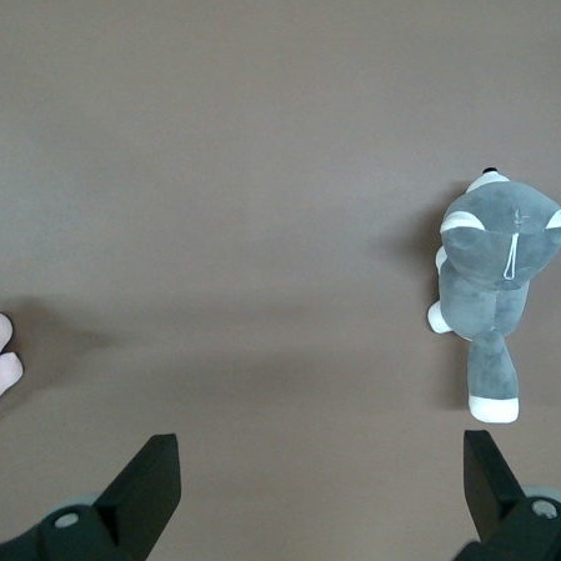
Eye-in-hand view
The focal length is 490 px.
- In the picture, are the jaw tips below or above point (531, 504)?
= Above
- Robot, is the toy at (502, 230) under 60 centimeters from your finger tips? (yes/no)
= Yes
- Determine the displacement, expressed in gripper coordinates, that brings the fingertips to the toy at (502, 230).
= Right: 15.4 centimeters, then up: 5.7 centimeters, then forward: 29.9 centimeters
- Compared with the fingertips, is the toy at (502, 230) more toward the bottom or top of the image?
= Top
